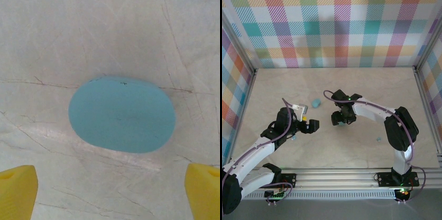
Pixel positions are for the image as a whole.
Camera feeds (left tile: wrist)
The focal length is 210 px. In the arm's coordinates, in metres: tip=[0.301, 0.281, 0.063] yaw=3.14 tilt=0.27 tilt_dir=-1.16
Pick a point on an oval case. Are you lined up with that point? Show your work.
Oval case: pixel (122, 115)
Spot straight below the gripper: (115, 145)
Error right in the image ≈ 0.005 m
Error up in the image ≈ 0.020 m
Image right, in the arm's axes = (cos(yaw), sin(yaw)) = (cos(3.14), sin(3.14)) = (-1.000, 0.002)
Image up, in the arm's axes = (-sin(yaw), cos(yaw)) = (-0.002, -1.000)
Move = error right × image right + error up × image up = 0.005 × (-1.000, 0.002) + 0.020 × (-0.002, -1.000) = (-0.005, -0.020) m
Target = tip + move = (0.301, 0.281) + (-0.005, -0.020) = (0.296, 0.261) m
Distance to move = √((-0.005)² + (-0.020)²) = 0.021 m
Lined up (within 0.02 m)? 0.021 ≥ 0.02, so no
